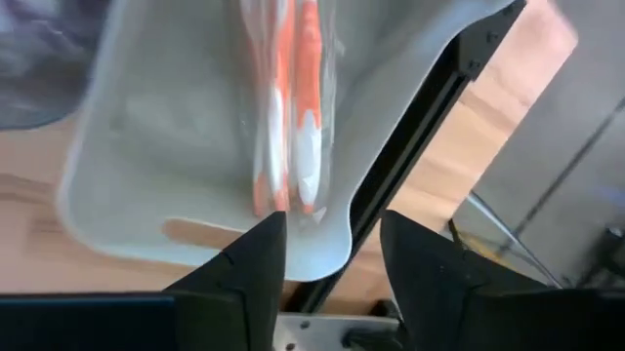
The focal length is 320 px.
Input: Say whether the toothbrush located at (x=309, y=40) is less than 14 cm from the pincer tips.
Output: Yes.
